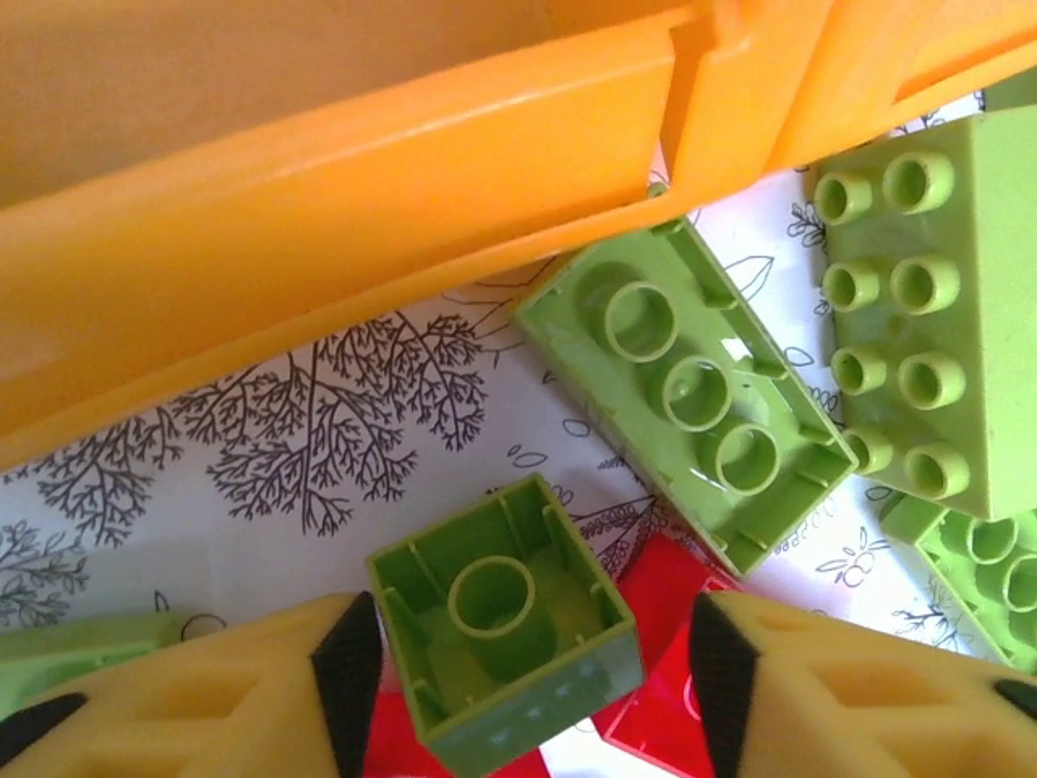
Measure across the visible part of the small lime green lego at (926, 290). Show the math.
True size: about 6.1 cm
Edge pixels: (926, 130), (926, 498)
Size in pixels = 498 - 130 = 368 px
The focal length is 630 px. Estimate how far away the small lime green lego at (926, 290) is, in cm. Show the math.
Distance = focal length * true size / size in pixels = 630 * 6.1 / 368 = 10.4 cm
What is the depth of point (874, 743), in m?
0.055
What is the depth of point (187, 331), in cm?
6.8
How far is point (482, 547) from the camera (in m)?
0.102
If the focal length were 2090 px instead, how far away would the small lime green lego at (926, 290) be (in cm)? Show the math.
Distance = focal length * true size / size in pixels = 2090 * 6.1 / 368 = 34.6 cm
